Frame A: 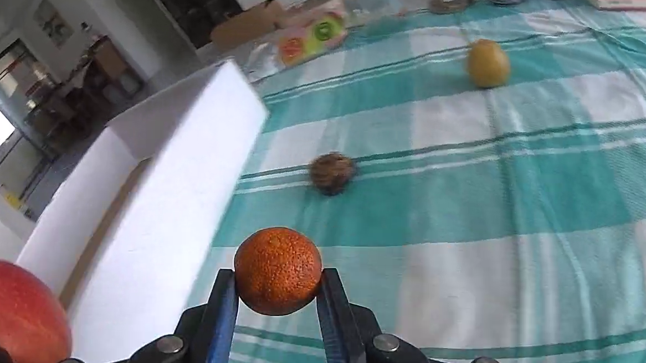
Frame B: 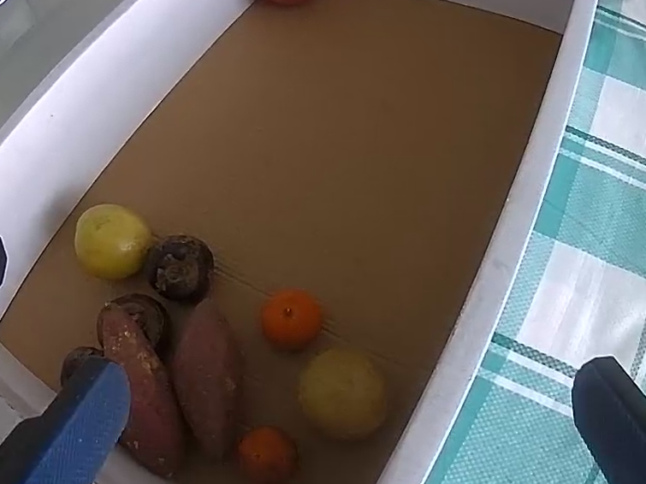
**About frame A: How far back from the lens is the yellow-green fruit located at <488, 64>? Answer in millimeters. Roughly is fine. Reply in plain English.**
That's 263 millimetres.

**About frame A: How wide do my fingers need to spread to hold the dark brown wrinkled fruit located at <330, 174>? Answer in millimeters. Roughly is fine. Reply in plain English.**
The dark brown wrinkled fruit located at <330, 174>: about 39 millimetres.

